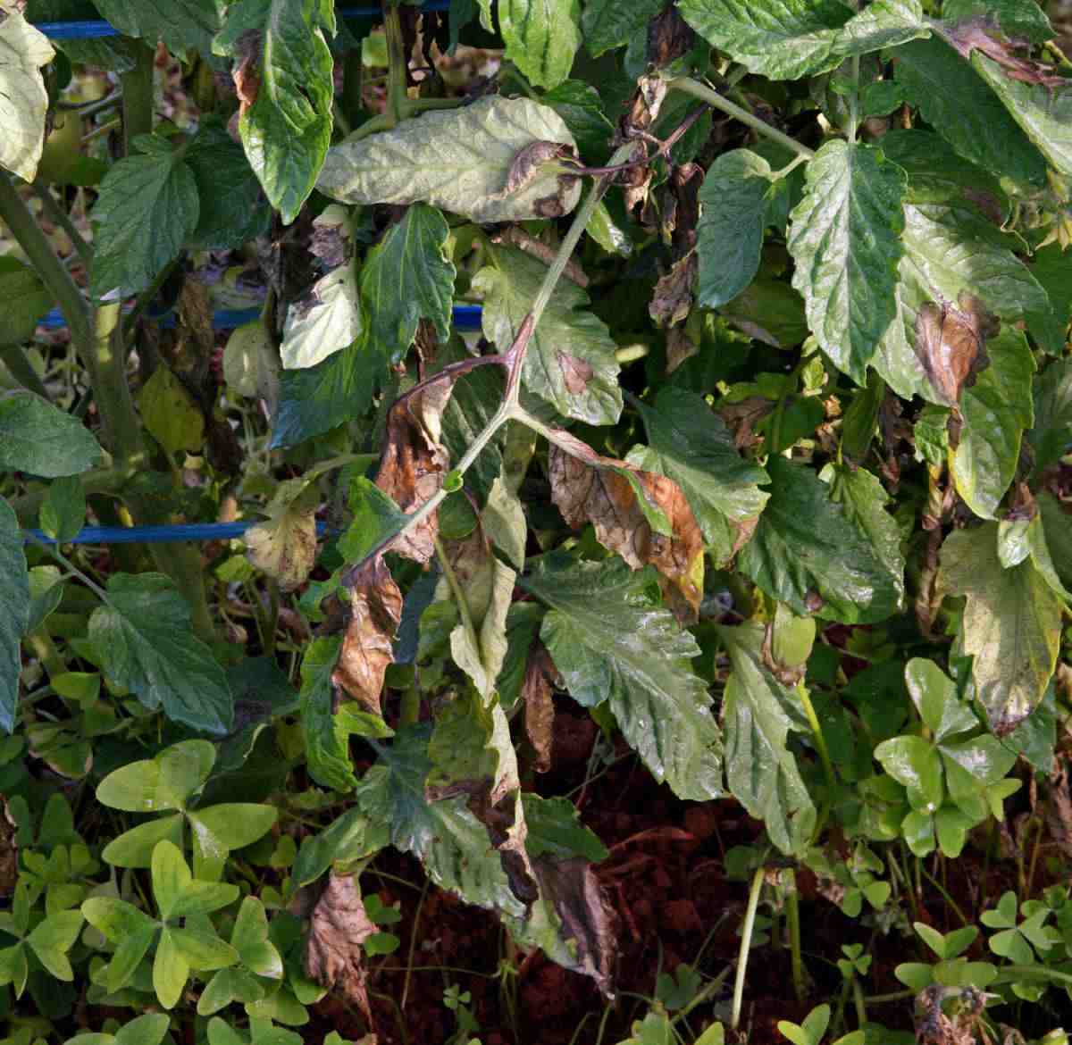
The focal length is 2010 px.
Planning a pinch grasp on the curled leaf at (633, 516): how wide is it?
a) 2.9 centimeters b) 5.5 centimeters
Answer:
a
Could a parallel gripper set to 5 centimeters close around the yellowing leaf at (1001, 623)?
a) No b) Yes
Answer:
b
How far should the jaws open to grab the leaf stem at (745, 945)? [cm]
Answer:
0.3 centimeters.
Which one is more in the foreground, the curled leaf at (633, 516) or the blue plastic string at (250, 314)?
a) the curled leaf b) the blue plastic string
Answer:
a
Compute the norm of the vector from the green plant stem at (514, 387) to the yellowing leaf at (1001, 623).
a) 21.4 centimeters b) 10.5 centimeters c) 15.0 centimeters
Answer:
a
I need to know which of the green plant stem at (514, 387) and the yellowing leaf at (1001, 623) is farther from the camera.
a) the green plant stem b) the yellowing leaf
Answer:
b
